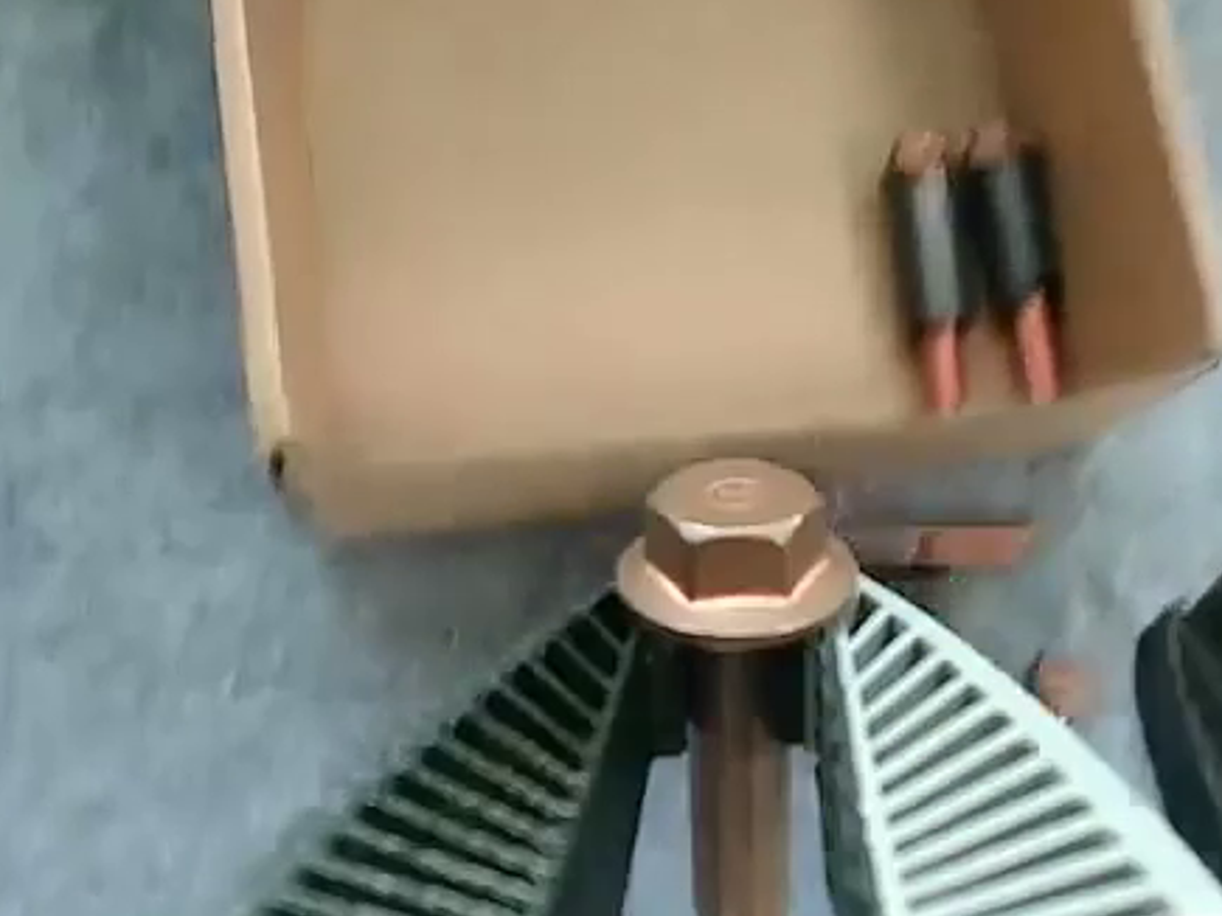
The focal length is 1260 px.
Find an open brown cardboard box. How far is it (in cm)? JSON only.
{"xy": [254, 178], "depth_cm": 21.2}
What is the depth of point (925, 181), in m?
0.295
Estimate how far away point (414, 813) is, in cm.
9.0
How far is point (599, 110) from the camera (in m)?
0.296
